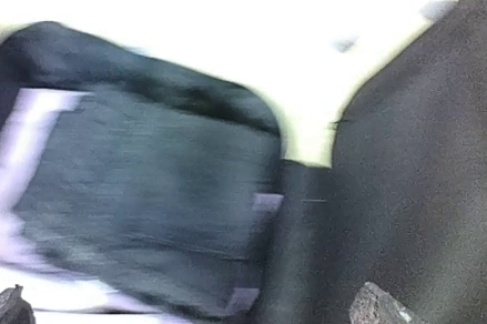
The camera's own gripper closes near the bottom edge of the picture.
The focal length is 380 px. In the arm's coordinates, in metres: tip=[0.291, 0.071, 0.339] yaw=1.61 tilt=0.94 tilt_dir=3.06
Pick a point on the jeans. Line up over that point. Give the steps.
Jeans: pixel (152, 198)
Where the gripper would land: (147, 306)
Error right in the image: about 0.003 m
Error up in the image: about 0.108 m
Image right, in the arm's axes = (cos(yaw), sin(yaw)) = (cos(1.61), sin(1.61)) = (-0.039, 0.999)
Image up, in the arm's axes = (-sin(yaw), cos(yaw)) = (-0.999, -0.039)
Move = error right * image right + error up * image up = 0.003 * (-0.039, 0.999) + 0.108 * (-0.999, -0.039) = (-0.108, -0.001) m
Goal = tip + move = (0.291, 0.071) + (-0.108, -0.001) = (0.183, 0.070) m
Length of the move = sqrt((-0.108)^2 + (-0.001)^2) = 0.108 m
Lined up before the move (within 0.02 m)? 0.108 >= 0.02, so no
